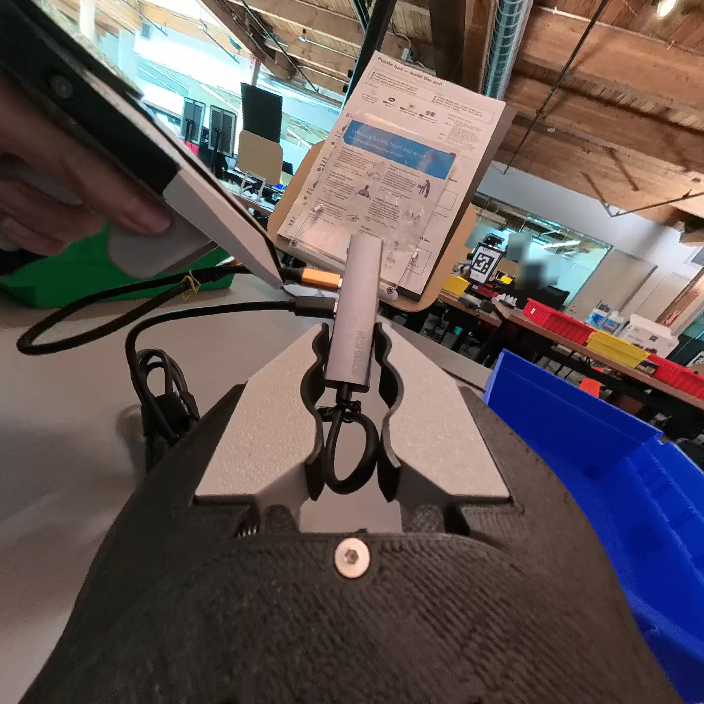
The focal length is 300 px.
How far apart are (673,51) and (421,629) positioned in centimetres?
514.5

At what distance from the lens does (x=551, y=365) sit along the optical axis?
4.444 m

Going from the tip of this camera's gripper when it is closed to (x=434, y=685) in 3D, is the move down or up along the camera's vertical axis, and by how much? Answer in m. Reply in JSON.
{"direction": "down", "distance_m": 0.057}

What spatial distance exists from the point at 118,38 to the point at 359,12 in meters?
4.257

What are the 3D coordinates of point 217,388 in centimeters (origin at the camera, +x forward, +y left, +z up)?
(28.4, 12.9, -3.5)

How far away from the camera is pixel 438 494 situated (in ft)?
0.210

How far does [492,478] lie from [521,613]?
0.026 metres

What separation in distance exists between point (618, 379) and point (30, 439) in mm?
2425

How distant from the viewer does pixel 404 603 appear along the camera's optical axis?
0.045 m

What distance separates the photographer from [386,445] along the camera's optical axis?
7.4 cm

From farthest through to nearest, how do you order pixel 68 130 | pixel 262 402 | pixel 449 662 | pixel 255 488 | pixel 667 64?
pixel 667 64, pixel 68 130, pixel 262 402, pixel 255 488, pixel 449 662

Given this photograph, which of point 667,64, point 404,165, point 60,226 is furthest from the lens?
point 667,64

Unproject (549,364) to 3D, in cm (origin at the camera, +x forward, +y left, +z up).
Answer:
(440.7, -294.6, -18.9)

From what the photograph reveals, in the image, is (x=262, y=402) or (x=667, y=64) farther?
(x=667, y=64)

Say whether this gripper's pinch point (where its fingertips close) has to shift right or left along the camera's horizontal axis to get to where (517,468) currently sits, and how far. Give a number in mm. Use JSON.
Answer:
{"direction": "right", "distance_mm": 38}

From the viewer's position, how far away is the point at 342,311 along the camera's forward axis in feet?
0.479

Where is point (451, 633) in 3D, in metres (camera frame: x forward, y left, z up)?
(0.042, -0.014, -0.040)

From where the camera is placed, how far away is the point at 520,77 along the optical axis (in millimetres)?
4138

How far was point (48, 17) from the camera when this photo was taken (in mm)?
102

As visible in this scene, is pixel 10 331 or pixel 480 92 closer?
pixel 10 331

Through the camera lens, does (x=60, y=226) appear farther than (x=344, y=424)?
No

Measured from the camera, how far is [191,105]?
252.5 centimetres

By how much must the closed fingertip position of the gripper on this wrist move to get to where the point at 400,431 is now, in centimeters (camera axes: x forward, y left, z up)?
(-7.5, -1.3, -3.5)

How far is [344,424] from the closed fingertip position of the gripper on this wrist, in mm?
183

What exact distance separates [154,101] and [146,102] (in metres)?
0.296

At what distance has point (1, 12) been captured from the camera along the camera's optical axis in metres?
0.088

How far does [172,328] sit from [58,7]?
7.441 meters
